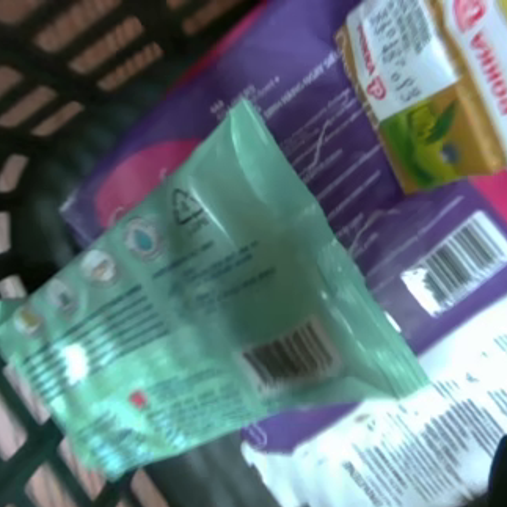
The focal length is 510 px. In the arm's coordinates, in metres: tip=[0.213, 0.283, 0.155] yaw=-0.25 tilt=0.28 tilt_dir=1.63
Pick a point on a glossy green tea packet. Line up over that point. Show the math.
Glossy green tea packet: at (207, 324)
Going straight down, the gripper lands at: (232, 359)
Error right in the image ≈ -0.008 m
Error up in the image ≈ 0.010 m
Image right, in the arm's axes = (cos(yaw), sin(yaw)) = (cos(-0.25), sin(-0.25)) = (0.969, -0.247)
Image up, in the arm's axes = (-sin(yaw), cos(yaw)) = (0.247, 0.969)
Move = error right × image right + error up × image up = -0.008 × (0.969, -0.247) + 0.010 × (0.247, 0.969) = (-0.005, 0.012) m
Goal = tip + move = (0.213, 0.283) + (-0.005, 0.012) = (0.208, 0.295) m
Distance to move = √((-0.005)² + 0.012²) = 0.013 m
Lined up to begin with (within 0.02 m)? 0.013 < 0.02, so yes
